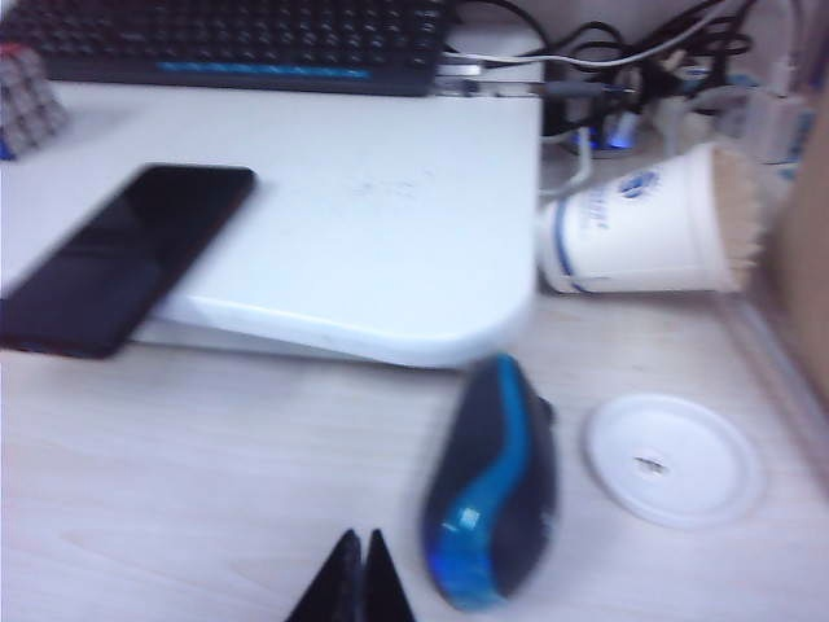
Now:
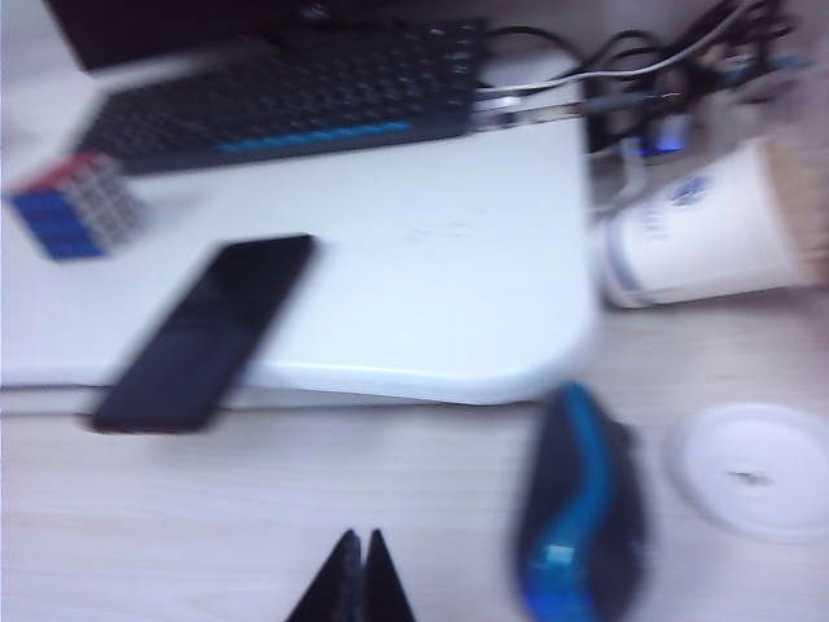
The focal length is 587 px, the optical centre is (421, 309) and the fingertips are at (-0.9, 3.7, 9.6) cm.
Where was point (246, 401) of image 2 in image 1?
[155, 334]
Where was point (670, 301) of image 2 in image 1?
[600, 290]
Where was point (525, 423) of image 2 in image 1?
[446, 390]
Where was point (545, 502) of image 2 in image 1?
[462, 466]
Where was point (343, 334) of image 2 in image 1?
[273, 278]
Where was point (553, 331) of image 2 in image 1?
[491, 302]
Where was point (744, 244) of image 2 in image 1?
[679, 243]
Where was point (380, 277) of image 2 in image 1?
[319, 225]
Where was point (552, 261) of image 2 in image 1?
[498, 235]
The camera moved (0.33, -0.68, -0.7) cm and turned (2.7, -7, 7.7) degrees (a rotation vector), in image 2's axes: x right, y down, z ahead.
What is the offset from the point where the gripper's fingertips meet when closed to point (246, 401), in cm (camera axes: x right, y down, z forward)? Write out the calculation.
Match in image 1: (155, 334)
Lens distortion: small, but the point shifts too little to triangulate reliably
Depth by eye: about 33.8 cm
Right of the camera = (x - centre x) * depth / focal length = (246 - 421) * 33.8 / 587 = -10.1 cm
Down from the camera = (y - centre y) * depth / focal length = (401 - 309) * 33.8 / 587 = 5.3 cm
From the fingertips = (right, down, depth) - fingertips = (-10.1, 5.3, 33.8) - (-0.9, 3.7, 9.6) = (-9.2, 1.6, 24.2) cm
Between the fingers? no
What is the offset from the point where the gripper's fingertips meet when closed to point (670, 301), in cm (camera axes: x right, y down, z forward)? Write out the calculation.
Match in image 1: (600, 290)
Lens distortion: small
Without the rotation = (600, 290) rotated by (-2.7, 7, -7.7) degrees = (679, 288)
Parallax in y = 288 - 301 = -13 px
Pixels from centre = 288 - 309 = -21 px
Depth = (focal length * move down - pixels from centre * move ahead) / parallax = (587 * (-0.68) - (-21) * (-0.7)) / (-13) = (-399.16 - 14.7) / (-13) = -413.86 / (-13) = 31.8 cm
Right of the camera = (x - centre x) * depth / focal length = (670 - 421) * 31.8 / 587 = 13.5 cm
Down from the camera = (y - centre y) * depth / focal length = (301 - 309) * 31.8 / 587 = -0.4 cm
From the fingertips = (right, down, depth) - fingertips = (13.5, -0.4, 31.8) - (-0.9, 3.7, 9.6) = (14.4, -4.1, 22.2) cm
Between the fingers? no
